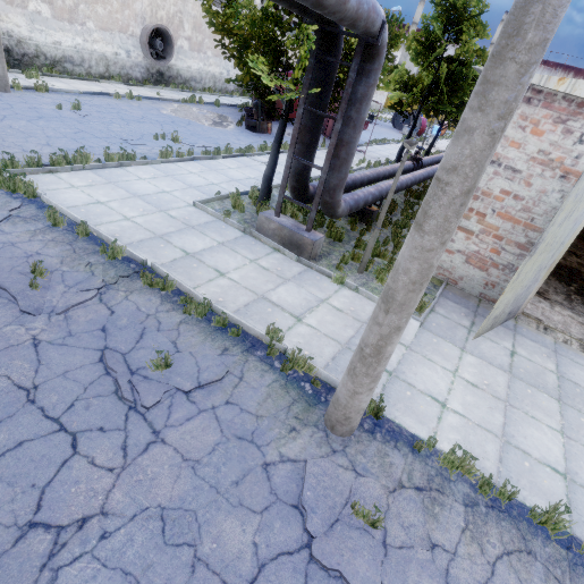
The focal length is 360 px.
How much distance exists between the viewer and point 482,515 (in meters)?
4.53

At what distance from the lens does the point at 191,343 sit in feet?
19.5

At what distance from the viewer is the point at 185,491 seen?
4.03 metres

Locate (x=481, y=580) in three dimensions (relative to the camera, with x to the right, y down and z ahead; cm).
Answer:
(212, 321, 389)

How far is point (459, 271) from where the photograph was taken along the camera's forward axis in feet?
32.7

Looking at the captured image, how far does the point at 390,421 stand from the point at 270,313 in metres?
2.96

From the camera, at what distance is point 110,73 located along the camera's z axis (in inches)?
888

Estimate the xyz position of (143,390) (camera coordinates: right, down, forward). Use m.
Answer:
(-1.97, 1.32, 4.94)

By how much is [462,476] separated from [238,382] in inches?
135

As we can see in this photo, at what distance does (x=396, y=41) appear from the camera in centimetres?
909

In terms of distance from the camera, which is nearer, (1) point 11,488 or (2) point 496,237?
(1) point 11,488

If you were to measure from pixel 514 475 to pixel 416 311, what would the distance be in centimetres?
403

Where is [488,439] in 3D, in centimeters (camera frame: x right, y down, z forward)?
(316, 237, 563)

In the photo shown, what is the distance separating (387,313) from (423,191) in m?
15.9

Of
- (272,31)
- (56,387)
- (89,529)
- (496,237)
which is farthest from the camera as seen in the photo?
(496,237)

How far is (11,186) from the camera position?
27.8 ft

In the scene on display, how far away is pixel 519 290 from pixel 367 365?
5.51 meters

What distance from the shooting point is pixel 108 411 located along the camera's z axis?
4.64 meters

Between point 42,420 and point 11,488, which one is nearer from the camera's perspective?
point 11,488

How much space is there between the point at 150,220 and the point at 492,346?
8608 millimetres

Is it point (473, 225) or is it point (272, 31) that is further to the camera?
point (473, 225)

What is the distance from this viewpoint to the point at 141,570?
11.1 ft

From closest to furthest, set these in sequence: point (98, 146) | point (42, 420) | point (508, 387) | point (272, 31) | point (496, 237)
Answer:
point (42, 420) < point (508, 387) < point (272, 31) < point (496, 237) < point (98, 146)
